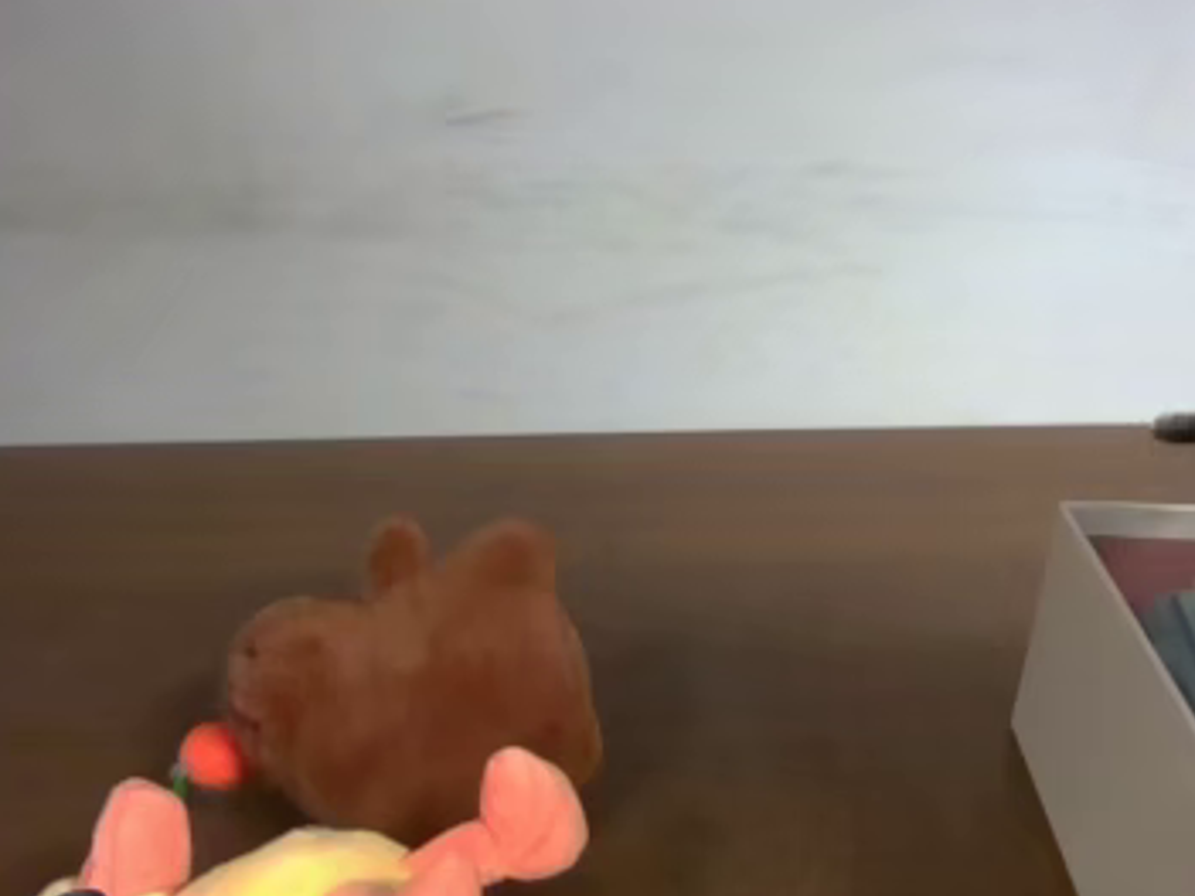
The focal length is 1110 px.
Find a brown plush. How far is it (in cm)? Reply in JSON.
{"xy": [403, 683], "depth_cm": 32.3}
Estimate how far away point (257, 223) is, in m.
0.554
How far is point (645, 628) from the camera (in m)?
0.456
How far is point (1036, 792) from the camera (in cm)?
37.3
